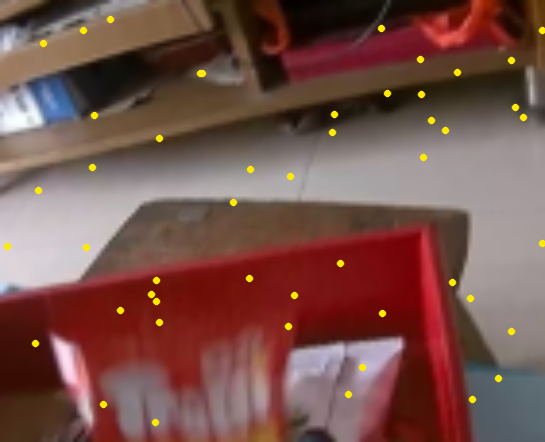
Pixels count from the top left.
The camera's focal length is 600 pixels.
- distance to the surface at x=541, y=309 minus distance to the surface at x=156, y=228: 0.129 meters
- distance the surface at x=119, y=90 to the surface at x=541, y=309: 0.797 meters
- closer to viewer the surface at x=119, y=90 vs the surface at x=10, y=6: the surface at x=10, y=6
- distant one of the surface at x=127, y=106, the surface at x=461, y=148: the surface at x=127, y=106
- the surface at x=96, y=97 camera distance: 1.036 meters
